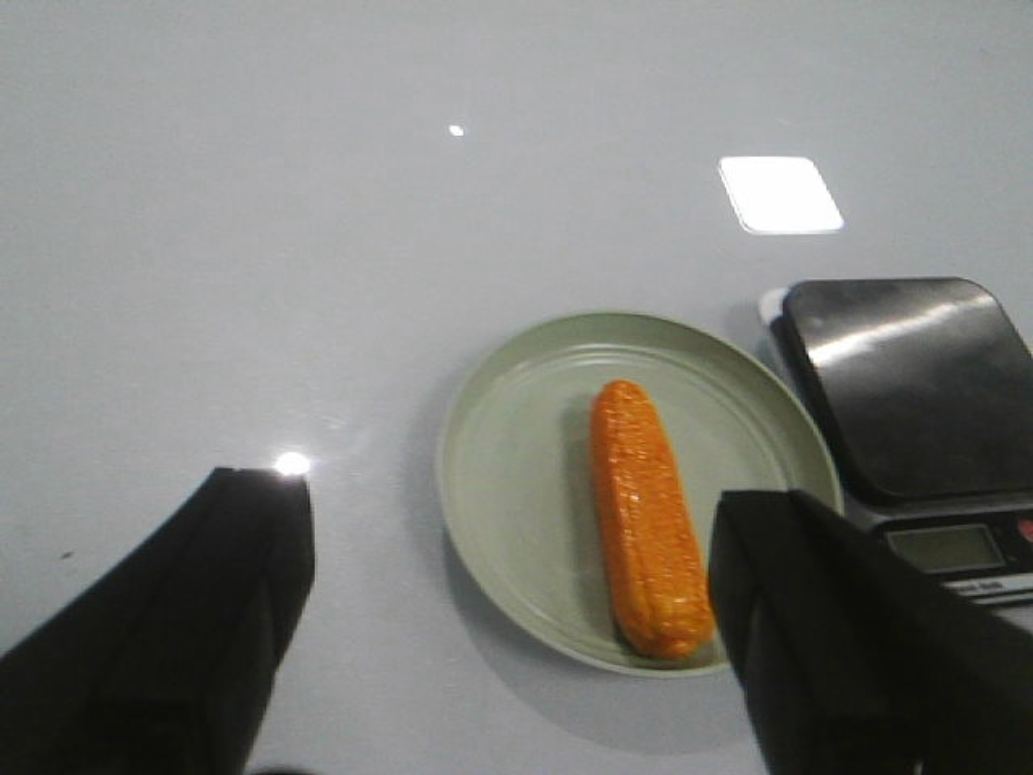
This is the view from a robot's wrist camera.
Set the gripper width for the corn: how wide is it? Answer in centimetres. 3.9 centimeters
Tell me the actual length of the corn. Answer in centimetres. 13.1 centimeters
